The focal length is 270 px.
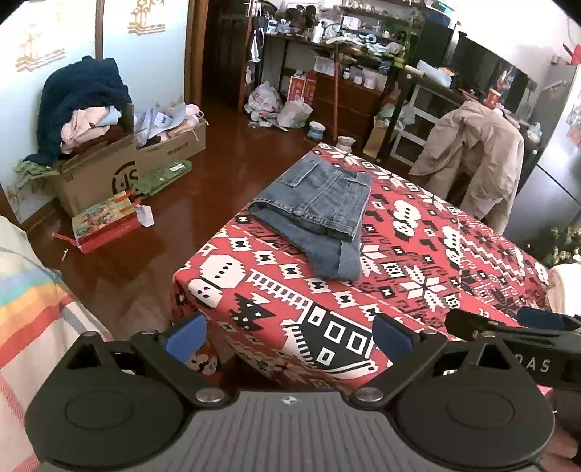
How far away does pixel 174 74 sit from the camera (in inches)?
51.89

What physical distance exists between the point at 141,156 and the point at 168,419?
55.01 inches

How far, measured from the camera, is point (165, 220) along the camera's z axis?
1.131 metres

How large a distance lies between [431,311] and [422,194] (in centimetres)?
34.0

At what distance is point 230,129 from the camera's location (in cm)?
182.0

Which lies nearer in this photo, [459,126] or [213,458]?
[213,458]

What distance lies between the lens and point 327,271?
38.1cm

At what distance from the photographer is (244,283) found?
0.350m

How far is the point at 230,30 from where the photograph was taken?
5.604ft

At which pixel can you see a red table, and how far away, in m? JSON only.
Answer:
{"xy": [418, 254], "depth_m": 0.443}

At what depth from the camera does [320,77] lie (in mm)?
1670

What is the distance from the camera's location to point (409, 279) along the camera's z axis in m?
0.401

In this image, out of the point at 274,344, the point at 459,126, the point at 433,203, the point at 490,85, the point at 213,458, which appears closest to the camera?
the point at 213,458

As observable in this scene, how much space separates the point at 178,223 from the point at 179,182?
325 mm

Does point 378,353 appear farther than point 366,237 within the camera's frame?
No

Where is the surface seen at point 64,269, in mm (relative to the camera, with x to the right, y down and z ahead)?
(-978, 82, 857)

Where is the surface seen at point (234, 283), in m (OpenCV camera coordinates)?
(-0.073, 0.044, 0.347)

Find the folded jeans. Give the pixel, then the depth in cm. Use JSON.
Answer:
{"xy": [320, 207], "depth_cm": 44.2}

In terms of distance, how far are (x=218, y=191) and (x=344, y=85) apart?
1163 mm
